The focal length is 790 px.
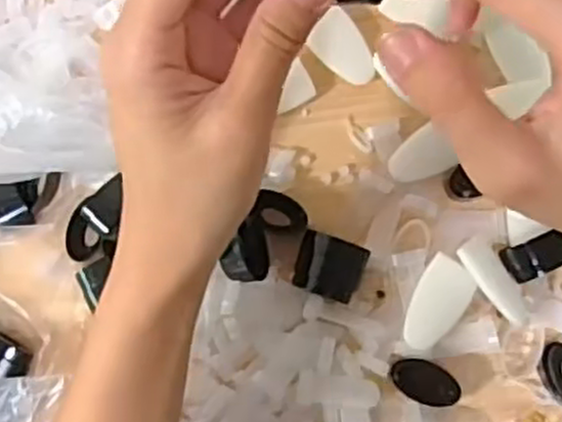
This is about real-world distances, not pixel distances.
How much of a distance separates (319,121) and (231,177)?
0.523 feet

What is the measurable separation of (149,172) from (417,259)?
17.0 centimetres

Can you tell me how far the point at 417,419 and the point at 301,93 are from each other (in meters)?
0.170

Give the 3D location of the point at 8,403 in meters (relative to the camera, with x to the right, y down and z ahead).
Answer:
(-0.124, 0.087, 0.353)

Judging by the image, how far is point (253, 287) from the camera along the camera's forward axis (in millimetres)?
395

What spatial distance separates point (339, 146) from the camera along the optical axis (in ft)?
1.336

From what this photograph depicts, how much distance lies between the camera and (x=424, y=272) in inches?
14.99

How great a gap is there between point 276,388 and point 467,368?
93 millimetres

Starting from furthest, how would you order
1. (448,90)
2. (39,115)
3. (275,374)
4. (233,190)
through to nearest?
(275,374)
(39,115)
(233,190)
(448,90)

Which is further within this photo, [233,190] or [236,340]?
[236,340]

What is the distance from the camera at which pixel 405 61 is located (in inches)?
9.38

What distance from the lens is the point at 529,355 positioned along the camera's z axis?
15.08 inches

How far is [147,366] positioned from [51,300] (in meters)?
0.119

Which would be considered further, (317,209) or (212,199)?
(317,209)

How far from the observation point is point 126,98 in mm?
251

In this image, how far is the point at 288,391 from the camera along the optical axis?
38.0cm

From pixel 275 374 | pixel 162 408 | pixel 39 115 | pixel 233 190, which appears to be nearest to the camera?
pixel 233 190

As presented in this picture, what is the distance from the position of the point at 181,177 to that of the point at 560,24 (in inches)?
4.84

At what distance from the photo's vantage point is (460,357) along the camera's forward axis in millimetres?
388

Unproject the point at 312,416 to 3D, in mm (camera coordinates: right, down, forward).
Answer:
(15, 99, 380)

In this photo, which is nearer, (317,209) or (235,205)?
(235,205)

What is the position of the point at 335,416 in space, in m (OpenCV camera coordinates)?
(0.026, 0.098, 0.379)

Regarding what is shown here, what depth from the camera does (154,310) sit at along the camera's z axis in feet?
0.946
